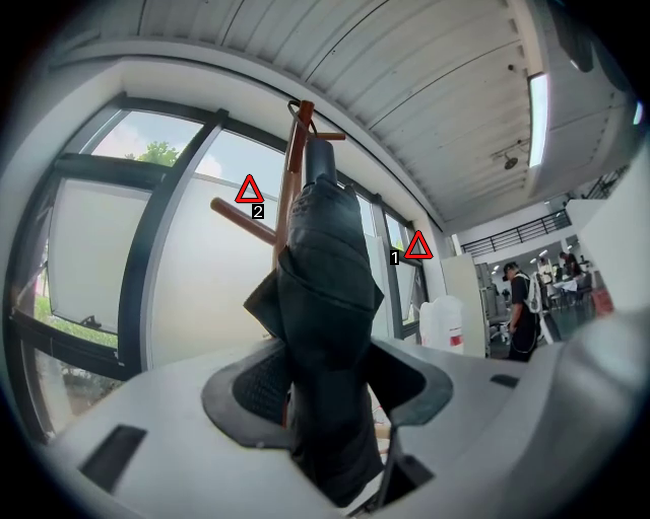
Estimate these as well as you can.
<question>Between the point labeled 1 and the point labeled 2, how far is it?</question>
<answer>It comes to 209.3 centimeters.</answer>
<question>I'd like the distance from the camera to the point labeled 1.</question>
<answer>Around 194.1 centimeters.</answer>
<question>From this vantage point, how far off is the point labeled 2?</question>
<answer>Around 79.8 centimeters.</answer>
